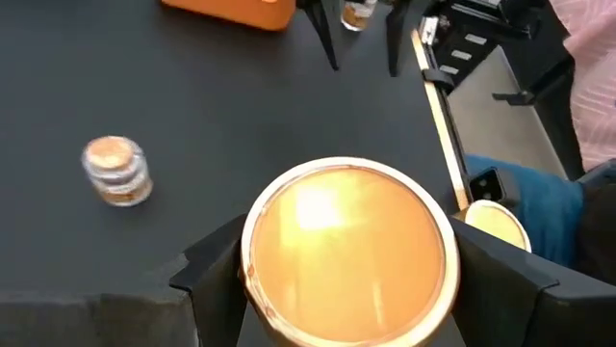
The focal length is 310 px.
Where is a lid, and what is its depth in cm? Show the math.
Pixel: (351, 270)
Edges: (242, 251), (456, 251)
Size in the image = 456 − 242 = 214 px
True size ≈ 5.9 cm
Distance from the camera = focal length × true size ÷ size in the image = 310 × 5.9 ÷ 214 = 8.5 cm
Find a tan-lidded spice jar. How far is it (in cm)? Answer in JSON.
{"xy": [114, 163], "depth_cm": 23.3}
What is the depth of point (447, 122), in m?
0.469
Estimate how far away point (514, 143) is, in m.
1.870
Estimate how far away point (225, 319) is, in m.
0.080
